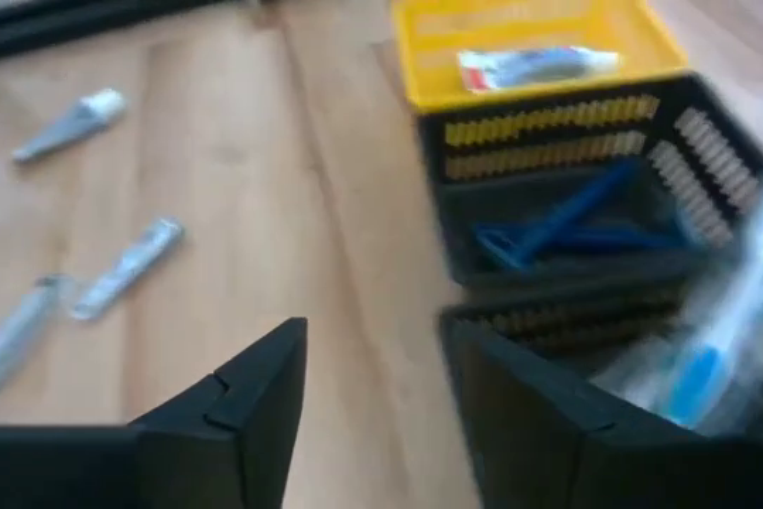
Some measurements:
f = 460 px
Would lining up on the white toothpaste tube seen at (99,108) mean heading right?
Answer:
No
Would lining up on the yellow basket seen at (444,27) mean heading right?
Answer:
Yes
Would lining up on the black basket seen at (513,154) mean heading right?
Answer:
Yes
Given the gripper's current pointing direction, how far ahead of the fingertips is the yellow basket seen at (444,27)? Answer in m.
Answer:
About 0.270 m along the axis.
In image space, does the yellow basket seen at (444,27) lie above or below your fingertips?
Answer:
In the picture, the yellow basket seen at (444,27) is above the fingertips.
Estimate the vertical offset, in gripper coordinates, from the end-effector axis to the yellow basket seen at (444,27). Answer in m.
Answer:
You'd move 0.095 m up.
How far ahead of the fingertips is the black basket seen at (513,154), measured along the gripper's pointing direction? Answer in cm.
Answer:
Around 18.6 cm to go.
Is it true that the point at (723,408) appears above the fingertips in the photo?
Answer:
No.
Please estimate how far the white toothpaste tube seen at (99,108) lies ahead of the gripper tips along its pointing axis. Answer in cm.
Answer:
28.9 cm forward.
